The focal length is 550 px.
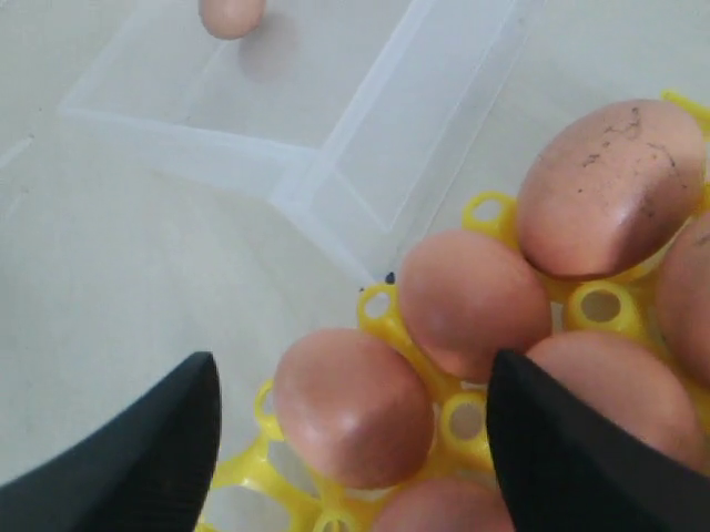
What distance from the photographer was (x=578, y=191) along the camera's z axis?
0.486 feet

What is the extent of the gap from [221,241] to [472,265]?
0.637 ft

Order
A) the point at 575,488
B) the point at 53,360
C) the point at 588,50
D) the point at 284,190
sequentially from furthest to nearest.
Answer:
the point at 53,360 > the point at 588,50 > the point at 284,190 > the point at 575,488

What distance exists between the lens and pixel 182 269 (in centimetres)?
31.6

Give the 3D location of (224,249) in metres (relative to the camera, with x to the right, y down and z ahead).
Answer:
(-0.072, 0.004, 0.307)

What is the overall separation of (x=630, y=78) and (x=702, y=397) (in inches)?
6.02

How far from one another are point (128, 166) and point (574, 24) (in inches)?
11.98

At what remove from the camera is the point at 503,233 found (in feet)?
0.569

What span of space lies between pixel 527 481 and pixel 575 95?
19.7cm

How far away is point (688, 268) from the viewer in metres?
0.126

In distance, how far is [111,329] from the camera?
317 mm

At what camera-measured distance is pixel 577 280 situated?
160 mm

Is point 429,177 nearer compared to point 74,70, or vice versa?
point 429,177

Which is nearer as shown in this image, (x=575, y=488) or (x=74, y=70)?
(x=575, y=488)

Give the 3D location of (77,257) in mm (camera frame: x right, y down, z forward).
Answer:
(-185, 10, 370)

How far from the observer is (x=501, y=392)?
106 mm

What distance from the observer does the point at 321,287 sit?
0.262m

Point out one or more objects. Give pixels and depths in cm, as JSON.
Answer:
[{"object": "speckled pinkish-brown egg", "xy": [353, 405], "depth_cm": 15.0}]
